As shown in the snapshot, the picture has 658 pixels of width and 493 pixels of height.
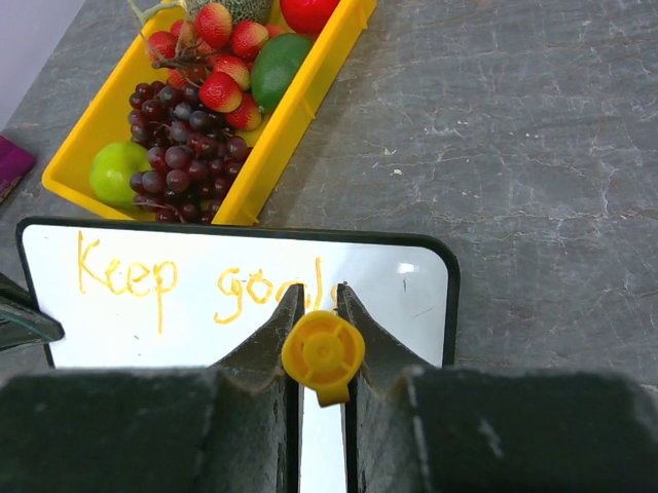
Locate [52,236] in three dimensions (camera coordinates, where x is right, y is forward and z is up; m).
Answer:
(-0.188, 0.272, 0.007)

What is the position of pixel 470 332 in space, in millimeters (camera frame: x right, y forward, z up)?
(111, 310, -66)

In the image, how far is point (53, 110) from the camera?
57.5 cm

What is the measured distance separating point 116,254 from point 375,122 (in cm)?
26.9

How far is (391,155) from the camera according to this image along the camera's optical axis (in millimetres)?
385

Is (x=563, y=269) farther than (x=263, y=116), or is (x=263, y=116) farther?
(x=263, y=116)

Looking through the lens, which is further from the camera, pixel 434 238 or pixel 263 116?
pixel 263 116

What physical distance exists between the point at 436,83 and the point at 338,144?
0.374 ft

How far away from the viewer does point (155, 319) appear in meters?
0.265

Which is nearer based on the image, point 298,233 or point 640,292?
point 298,233

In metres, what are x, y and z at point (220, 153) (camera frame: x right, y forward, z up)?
(-0.104, 0.391, 0.091)

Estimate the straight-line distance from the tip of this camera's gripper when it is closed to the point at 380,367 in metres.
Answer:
0.073

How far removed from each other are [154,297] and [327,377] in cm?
21.2

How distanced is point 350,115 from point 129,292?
0.273 meters

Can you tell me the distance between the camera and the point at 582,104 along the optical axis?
0.348m

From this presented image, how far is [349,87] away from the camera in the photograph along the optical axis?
1.408 feet

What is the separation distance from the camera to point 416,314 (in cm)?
21.1

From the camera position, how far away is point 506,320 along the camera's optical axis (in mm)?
305

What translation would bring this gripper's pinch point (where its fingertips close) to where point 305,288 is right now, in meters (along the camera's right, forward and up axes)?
(-0.010, 0.076, -0.005)

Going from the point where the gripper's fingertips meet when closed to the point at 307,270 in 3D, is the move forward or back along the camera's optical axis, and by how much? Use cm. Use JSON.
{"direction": "forward", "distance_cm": 7.3}

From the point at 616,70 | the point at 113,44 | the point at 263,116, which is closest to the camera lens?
the point at 616,70

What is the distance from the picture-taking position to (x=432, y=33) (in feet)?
1.388

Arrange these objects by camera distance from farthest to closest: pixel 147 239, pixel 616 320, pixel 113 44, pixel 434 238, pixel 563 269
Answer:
pixel 113 44
pixel 563 269
pixel 616 320
pixel 147 239
pixel 434 238

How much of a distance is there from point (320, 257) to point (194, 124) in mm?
250

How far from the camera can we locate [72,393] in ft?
0.109

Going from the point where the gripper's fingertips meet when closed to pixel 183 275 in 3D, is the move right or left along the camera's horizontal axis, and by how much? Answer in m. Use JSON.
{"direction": "left", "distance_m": 0.087}
